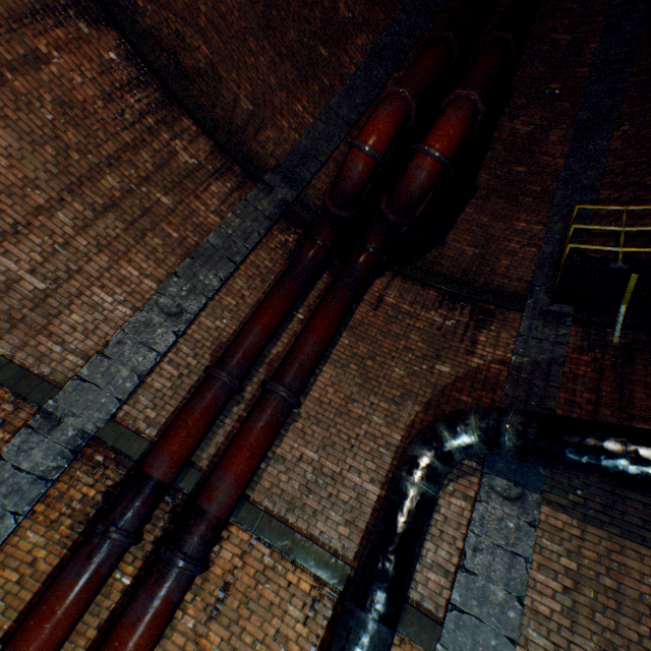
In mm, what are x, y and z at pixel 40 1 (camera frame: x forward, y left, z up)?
(4469, 3917, 4448)

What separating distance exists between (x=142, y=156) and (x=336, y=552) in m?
6.63

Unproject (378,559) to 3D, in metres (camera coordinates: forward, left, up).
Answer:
(3.65, -0.60, -2.63)

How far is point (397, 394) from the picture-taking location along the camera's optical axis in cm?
529

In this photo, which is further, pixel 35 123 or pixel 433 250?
pixel 433 250

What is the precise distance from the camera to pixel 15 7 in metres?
4.30

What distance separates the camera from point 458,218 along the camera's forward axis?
23.1 ft

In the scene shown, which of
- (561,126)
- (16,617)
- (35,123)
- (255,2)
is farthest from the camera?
(561,126)

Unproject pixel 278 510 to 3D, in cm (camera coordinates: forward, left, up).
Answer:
(447, 65, -254)

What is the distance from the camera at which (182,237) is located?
550cm

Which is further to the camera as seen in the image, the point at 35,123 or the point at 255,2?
the point at 255,2

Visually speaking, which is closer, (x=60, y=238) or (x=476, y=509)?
(x=476, y=509)

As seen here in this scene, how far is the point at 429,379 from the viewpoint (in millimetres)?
5379

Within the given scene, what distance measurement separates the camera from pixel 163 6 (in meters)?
5.55

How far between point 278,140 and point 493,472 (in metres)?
7.05

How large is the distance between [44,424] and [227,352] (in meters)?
2.32

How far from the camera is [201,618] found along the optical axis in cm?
390

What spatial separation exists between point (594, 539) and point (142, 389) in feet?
19.7

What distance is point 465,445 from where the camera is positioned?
4055 millimetres

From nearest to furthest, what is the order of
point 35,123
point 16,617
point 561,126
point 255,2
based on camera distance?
point 16,617
point 35,123
point 255,2
point 561,126

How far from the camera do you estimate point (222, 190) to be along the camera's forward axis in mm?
6020

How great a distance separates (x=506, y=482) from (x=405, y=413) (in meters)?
1.55

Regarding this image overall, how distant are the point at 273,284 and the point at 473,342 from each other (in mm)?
3676
